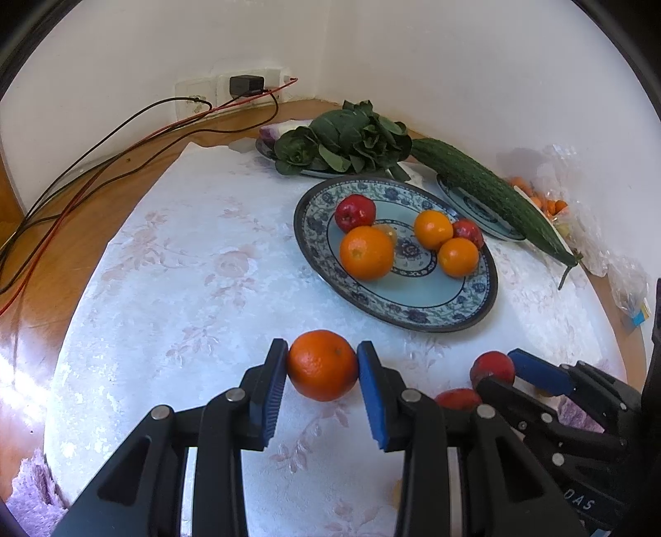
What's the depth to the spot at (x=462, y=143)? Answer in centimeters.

45.5

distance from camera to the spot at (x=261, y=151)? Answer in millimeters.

257

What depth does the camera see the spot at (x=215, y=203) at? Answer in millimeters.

213

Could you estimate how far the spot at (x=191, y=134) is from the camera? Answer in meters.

0.334

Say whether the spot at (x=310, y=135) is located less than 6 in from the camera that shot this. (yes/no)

no

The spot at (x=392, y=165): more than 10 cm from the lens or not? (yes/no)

yes

